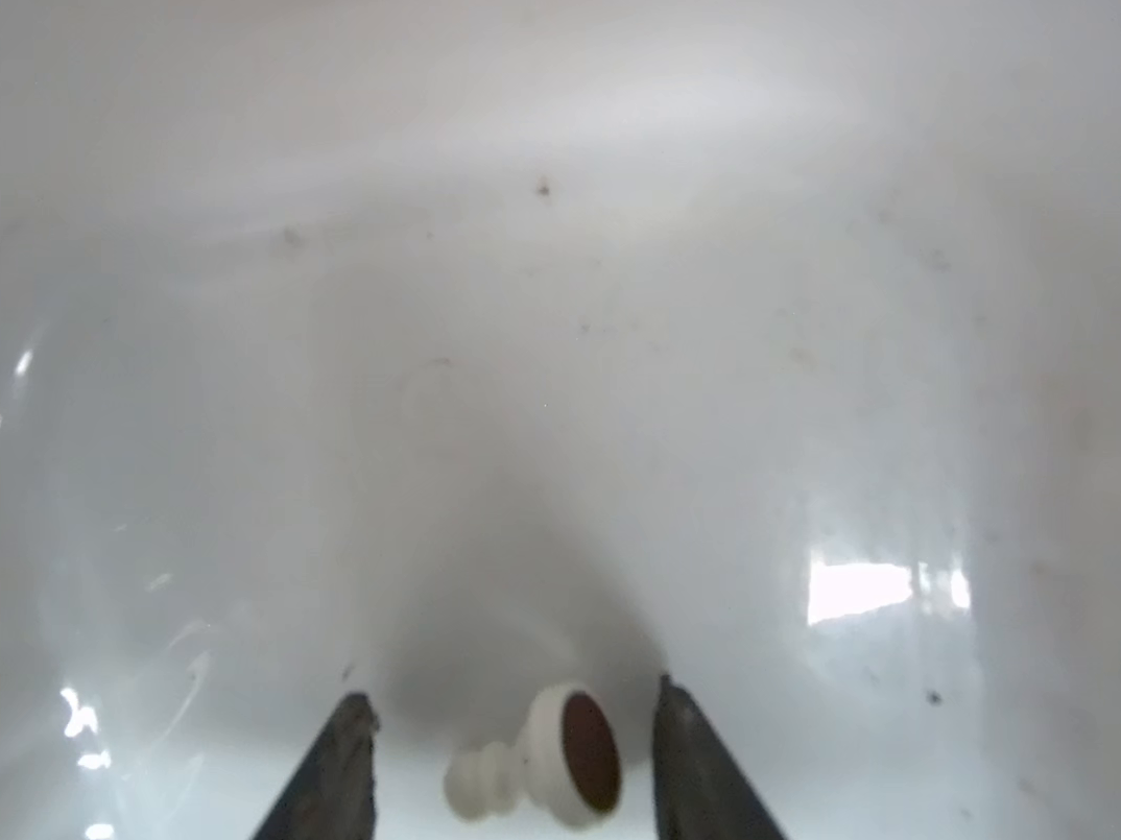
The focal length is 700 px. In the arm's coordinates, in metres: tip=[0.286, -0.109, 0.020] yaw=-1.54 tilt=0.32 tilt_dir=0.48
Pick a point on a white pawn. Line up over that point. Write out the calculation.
White pawn: at (559, 765)
Where the gripper would land: (515, 714)
Offset right in the image: about 0.006 m
Offset up in the image: about -0.003 m
Image right, in the arm's axes = (cos(yaw), sin(yaw)) = (cos(-1.54), sin(-1.54)) = (0.031, -1.000)
Image up, in the arm's axes = (-sin(yaw), cos(yaw)) = (1.000, 0.031)
Move = offset right * image right + offset up * image up = 0.006 * (0.031, -1.000) + (-0.003) * (1.000, 0.031) = (-0.003, -0.006) m
Goal = tip + move = (0.286, -0.109) + (-0.003, -0.006) = (0.283, -0.115) m
Length of the move = sqrt((-0.003)^2 + (-0.006)^2) = 0.007 m
Lined up already (within 0.02 m)? 0.007 < 0.02, so yes
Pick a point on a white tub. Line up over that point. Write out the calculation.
White tub: at (379, 183)
Where the gripper would land: (515, 714)
Offset right in the image: about -0.018 m
Offset up in the image: about 0.067 m
Image right, in the arm's axes = (cos(yaw), sin(yaw)) = (cos(-1.54), sin(-1.54)) = (0.031, -1.000)
Image up, in the arm's axes = (-sin(yaw), cos(yaw)) = (1.000, 0.031)
Move = offset right * image right + offset up * image up = -0.018 * (0.031, -1.000) + 0.067 * (1.000, 0.031) = (0.066, 0.020) m
Goal = tip + move = (0.286, -0.109) + (0.066, 0.020) = (0.352, -0.089) m
Length of the move = sqrt(0.066^2 + 0.020^2) = 0.069 m
Lined up already (within 0.02 m)? 0.069 >= 0.02, so no
